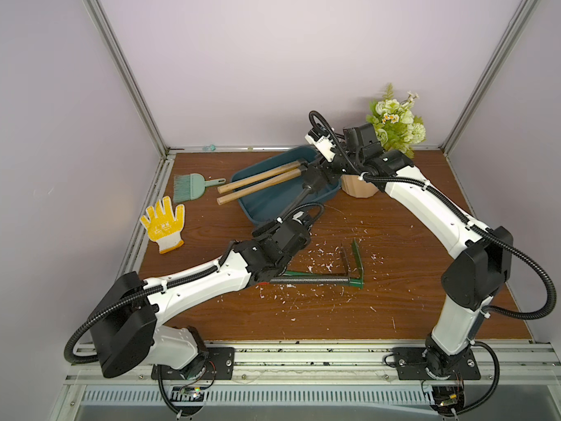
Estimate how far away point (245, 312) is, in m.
0.834
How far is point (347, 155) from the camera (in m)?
0.706
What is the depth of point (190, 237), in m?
0.984
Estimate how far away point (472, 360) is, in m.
0.748
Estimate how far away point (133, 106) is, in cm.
106.5
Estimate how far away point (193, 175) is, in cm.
115.4
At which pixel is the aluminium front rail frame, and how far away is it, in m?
(258, 365), 0.765 m
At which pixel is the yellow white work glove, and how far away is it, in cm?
(165, 228), 100.1 cm
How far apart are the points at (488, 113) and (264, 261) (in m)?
0.965
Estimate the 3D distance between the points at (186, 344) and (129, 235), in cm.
56.6
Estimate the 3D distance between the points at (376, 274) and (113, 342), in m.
0.704
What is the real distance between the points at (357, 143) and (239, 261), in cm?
34.5
